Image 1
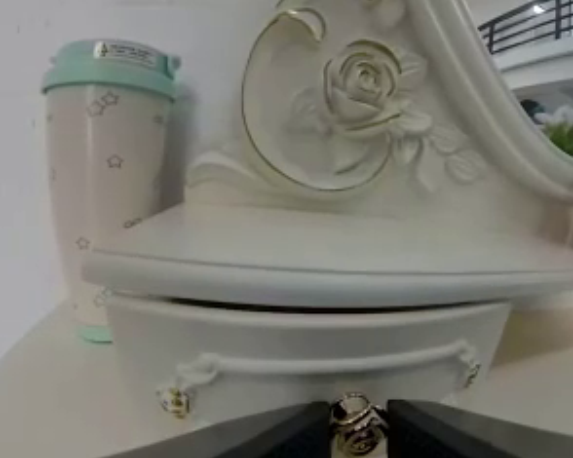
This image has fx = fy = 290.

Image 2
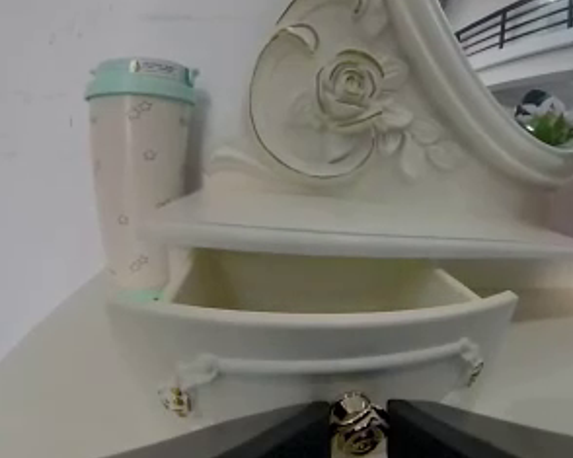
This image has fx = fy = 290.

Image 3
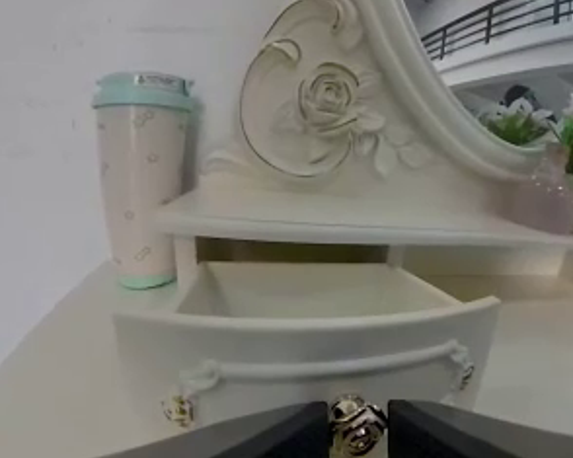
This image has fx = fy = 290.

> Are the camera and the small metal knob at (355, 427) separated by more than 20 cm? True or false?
False.
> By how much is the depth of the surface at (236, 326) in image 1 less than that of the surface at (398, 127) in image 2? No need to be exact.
15 cm.
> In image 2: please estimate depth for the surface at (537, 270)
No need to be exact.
29 cm.
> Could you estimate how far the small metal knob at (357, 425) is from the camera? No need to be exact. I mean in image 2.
9 cm.
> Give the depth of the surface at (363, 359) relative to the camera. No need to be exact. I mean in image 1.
10 cm.
